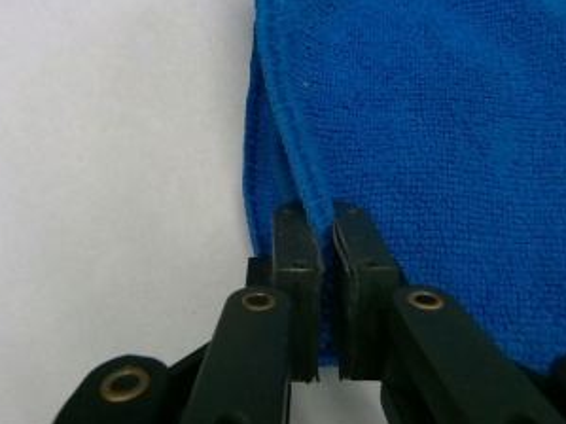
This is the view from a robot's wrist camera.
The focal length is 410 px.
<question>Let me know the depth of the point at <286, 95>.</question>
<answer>10.0 cm</answer>
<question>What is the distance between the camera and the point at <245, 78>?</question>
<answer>14.5 cm</answer>
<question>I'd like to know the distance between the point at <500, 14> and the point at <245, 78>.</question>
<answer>8.6 cm</answer>
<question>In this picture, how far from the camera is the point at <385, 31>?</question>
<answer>12.7 cm</answer>
